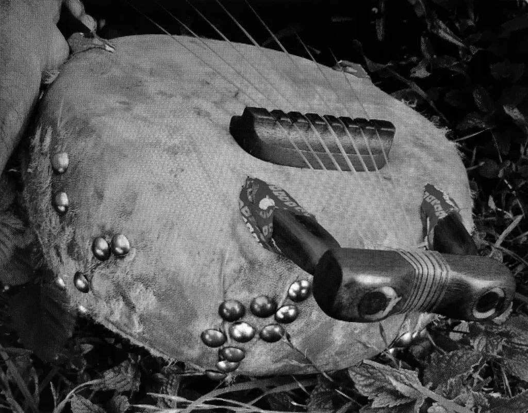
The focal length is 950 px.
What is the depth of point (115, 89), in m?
0.799
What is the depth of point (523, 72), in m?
1.049
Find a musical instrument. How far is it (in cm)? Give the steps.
Position in the image: (183, 202)
Edge pixels: (28, 161), (471, 227)
Span in the image = √((471 − 28)² + (227 − 161)²) = 448 px
True span ≈ 36.6 cm
Depth = focal length × true span ÷ span in the image = 950 × 36.6 ÷ 448 = 77.6 cm
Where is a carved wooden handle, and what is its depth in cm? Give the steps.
Position in the image: (395, 274)
Edge pixels: (277, 244), (513, 294)
Span in the image = √((513 − 277)² + (294 − 244)²) = 241 px
True span ≈ 16.2 cm
Depth = focal length × true span ÷ span in the image = 950 × 16.2 ÷ 241 = 63.9 cm
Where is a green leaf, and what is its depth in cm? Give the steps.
Position in the image: (42, 319)
Edge pixels: (29, 283), (55, 357)
Span in the image = √((55 − 29)² + (357 − 283)²) = 78 px
True span ≈ 7.0 cm
Depth = focal length × true span ÷ span in the image = 950 × 7.0 ÷ 78 = 85.3 cm
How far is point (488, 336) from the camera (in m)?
0.969
